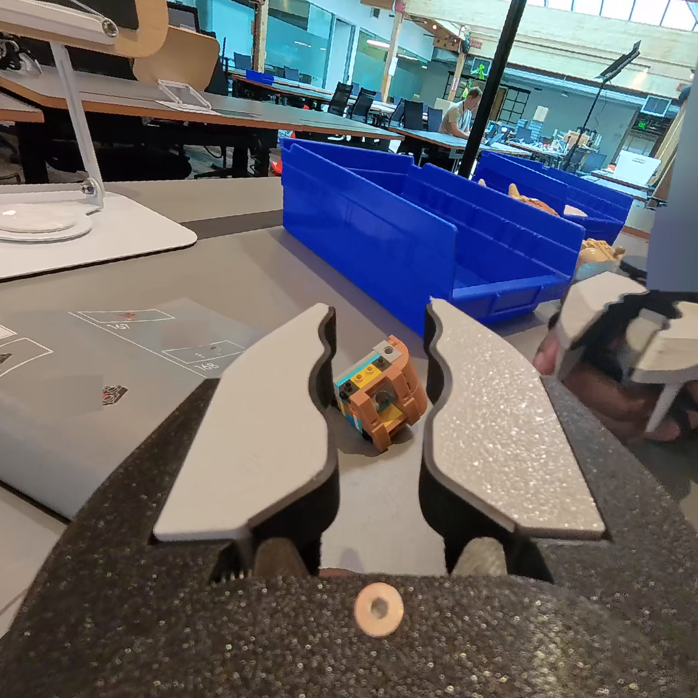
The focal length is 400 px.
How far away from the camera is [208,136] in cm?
189.9

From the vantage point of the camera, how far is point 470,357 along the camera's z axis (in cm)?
9.8

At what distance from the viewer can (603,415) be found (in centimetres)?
23.9

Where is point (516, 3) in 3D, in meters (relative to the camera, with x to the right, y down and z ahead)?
(0.558, -1.144, 1.245)

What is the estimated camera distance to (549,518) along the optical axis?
0.06 metres

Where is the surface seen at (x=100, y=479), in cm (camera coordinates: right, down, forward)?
(-8.9, 4.7, 15.6)

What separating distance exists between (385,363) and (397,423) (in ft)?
0.12

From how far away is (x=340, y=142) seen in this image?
113.90 inches

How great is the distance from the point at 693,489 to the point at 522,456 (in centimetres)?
27.9

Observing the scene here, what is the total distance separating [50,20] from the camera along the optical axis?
33.2 cm

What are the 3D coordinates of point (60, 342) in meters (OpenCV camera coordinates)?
(-0.136, -0.004, 0.205)

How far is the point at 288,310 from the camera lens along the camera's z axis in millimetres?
346

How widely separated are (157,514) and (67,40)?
0.46m

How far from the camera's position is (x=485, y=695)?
0.04m

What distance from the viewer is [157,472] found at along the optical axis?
0.249 ft

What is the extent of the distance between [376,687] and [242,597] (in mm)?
19
